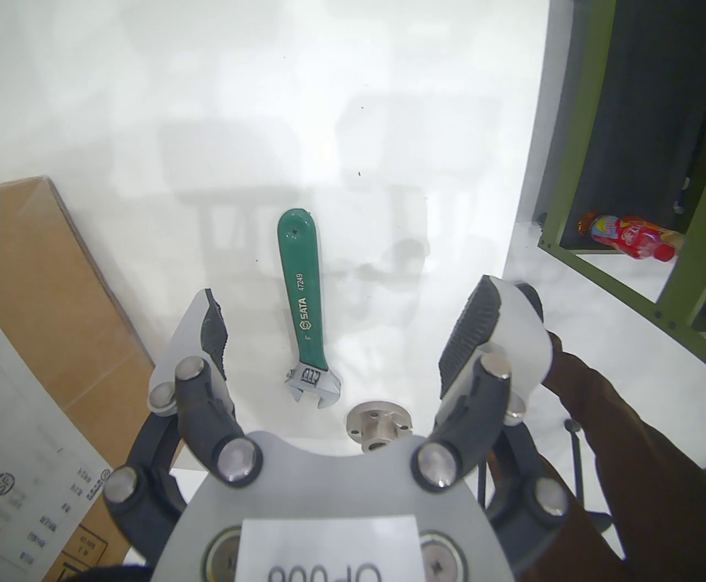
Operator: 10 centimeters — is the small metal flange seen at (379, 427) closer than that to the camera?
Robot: Nope.
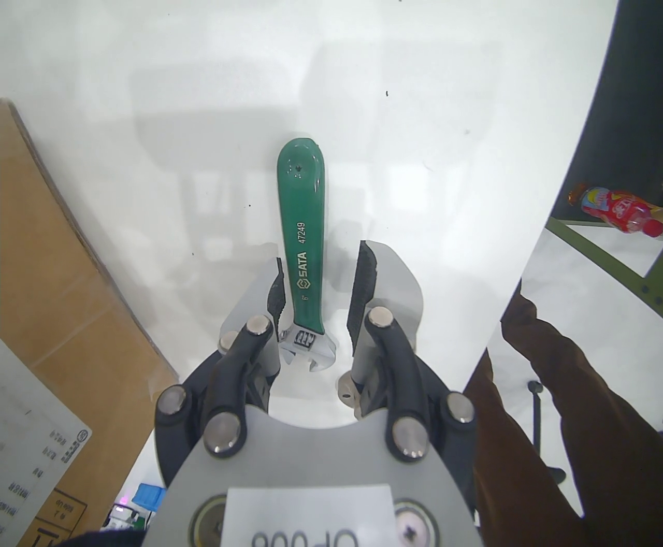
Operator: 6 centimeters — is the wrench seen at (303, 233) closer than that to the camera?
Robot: Nope.
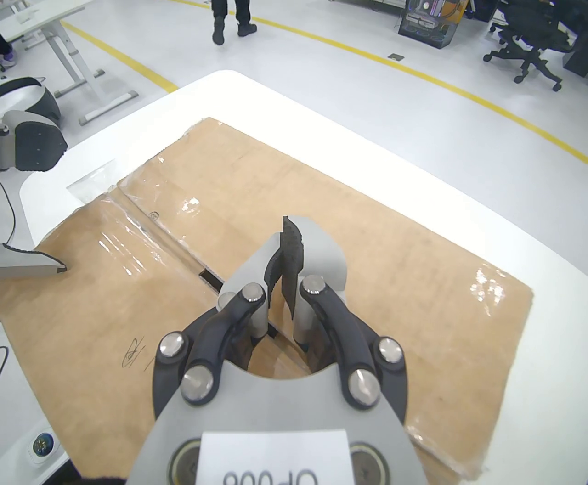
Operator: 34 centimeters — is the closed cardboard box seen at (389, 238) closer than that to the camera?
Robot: Yep.
